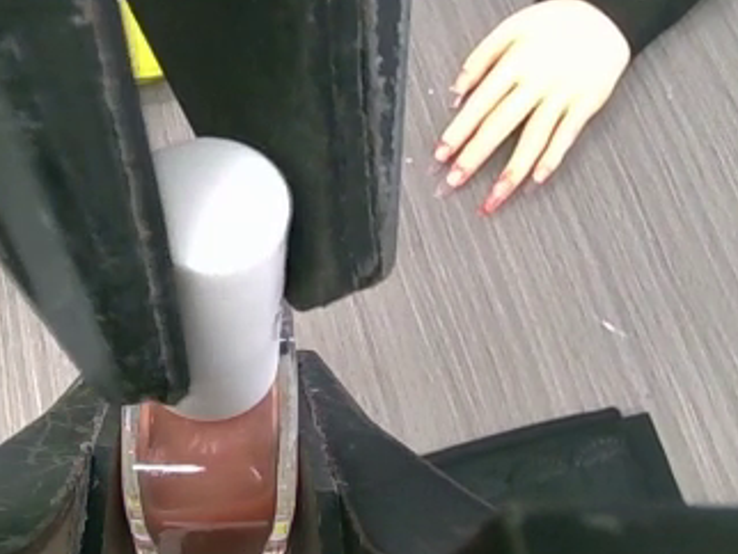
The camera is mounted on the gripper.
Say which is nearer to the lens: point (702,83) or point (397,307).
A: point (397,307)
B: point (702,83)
A
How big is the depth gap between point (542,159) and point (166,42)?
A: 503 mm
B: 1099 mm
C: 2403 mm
A
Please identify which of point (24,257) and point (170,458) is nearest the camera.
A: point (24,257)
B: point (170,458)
A
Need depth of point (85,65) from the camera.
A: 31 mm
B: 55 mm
B
